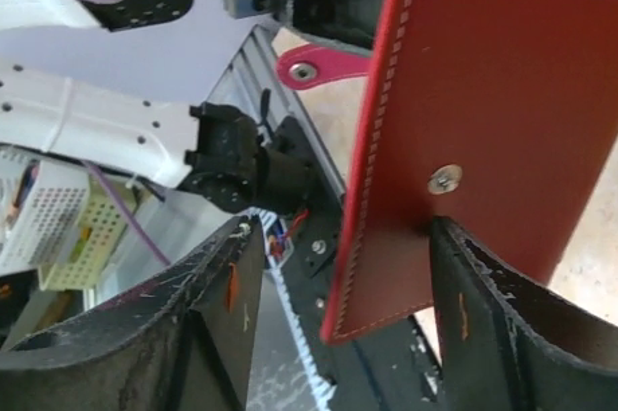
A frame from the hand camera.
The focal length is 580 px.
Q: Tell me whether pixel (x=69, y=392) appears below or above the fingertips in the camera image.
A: Below
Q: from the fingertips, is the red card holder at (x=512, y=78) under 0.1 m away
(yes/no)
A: Yes
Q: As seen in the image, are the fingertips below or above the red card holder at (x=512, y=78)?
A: Below
